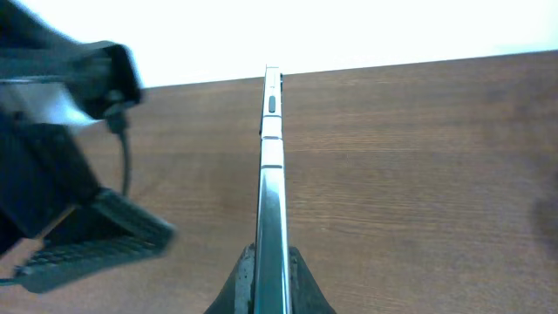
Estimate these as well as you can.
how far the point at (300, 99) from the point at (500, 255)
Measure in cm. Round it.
about 30 centimetres
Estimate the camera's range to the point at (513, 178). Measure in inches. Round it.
about 12 inches
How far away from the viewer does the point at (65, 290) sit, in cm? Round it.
about 37 centimetres
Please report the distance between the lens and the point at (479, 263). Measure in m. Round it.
about 0.26 metres
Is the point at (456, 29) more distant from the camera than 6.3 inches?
yes
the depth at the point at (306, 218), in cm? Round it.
about 33 centimetres
